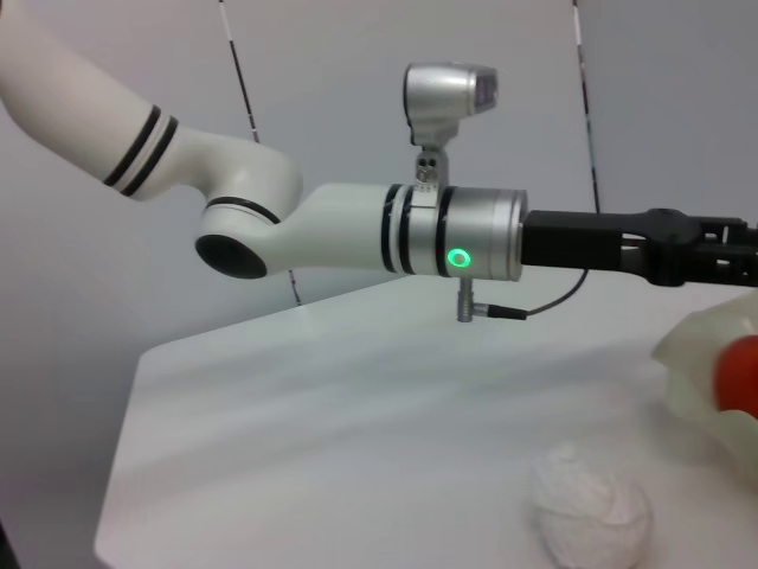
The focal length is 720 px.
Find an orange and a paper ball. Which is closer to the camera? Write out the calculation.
Orange: at (740, 373), depth ≈ 42.2 cm
Paper ball: at (591, 511), depth ≈ 38.1 cm
Depths: 38.1 < 42.2
Closer to the camera: paper ball
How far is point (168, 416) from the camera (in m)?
0.64
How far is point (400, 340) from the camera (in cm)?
69.5
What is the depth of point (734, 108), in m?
0.65
